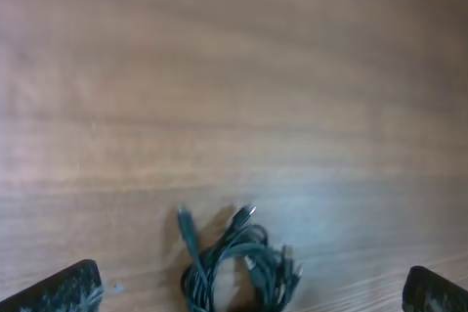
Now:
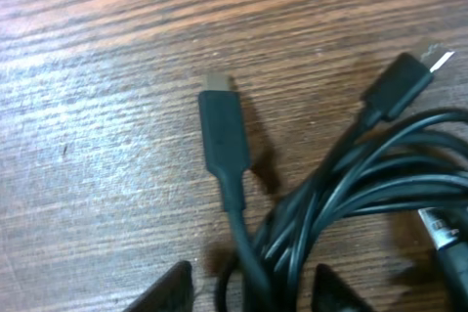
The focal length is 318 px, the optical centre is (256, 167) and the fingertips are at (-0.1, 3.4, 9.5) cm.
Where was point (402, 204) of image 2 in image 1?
[240, 253]
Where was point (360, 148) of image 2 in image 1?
[233, 234]
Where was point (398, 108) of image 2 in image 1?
[241, 223]
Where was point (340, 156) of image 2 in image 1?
[227, 236]
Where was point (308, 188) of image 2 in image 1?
[217, 246]
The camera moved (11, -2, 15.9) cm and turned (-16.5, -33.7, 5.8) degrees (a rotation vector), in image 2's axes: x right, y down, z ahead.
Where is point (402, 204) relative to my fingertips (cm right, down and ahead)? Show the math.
In image 1: (240, 253)
Lens distortion: small
With the camera's turn undone = (240, 253) rotated by (16.5, 33.7, -5.8) degrees = (449, 154)
Disparity in y = 154 − 204 = -50 px
Pixels from centre = 154 − 167 = -13 px
Depth = (focal length × move down − pixels from centre × move ahead) ÷ disparity = (318 × (-2) − (-13) × 15.9) ÷ (-50) = (-636 − (-206.7)) ÷ (-50) = -429.3 ÷ (-50) = 8.6 cm
Right of the camera = (x − centre x) × depth ÷ focal length = (402 − 256) × 8.6 ÷ 318 = 3.9 cm
Down from the camera = (y − centre y) × depth ÷ focal length = (204 − 167) × 8.6 ÷ 318 = 1.0 cm
Offset = (right, down, depth) − fingertips = (3.9, 1.0, 8.6) − (-0.1, 3.4, 9.5) = (4.0, -2.4, -0.9) cm
If I closed now, would that point be between the fingertips? no
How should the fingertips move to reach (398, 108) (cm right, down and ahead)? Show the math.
In image 1: (241, 223)
Lens distortion: small
With the camera's turn undone = (241, 223) rotated by (16.5, 33.7, -5.8) degrees = (449, 120)
Disparity in x = 449 − 398 = 51 px
Pixels from centre = 449 − 256 = 193 px
Depth = (focal length × move right − pixels from centre × move ahead) ÷ disparity = (318 × 11 − 193 × 15.9) ÷ 51 = (3498 − 3068.7) ÷ 51 = 429.3 ÷ 51 = 8.4 cm
Right of the camera = (x − centre x) × depth ÷ focal length = (398 − 256) × 8.4 ÷ 318 = 3.8 cm
Down from the camera = (y − centre y) × depth ÷ focal length = (108 − 167) × 8.4 ÷ 318 = -1.6 cm
Offset = (right, down, depth) − fingertips = (3.8, -1.6, 8.4) − (-0.1, 3.4, 9.5) = (3.9, -5.0, -1.1) cm
If I closed now, would that point be between the fingertips? no
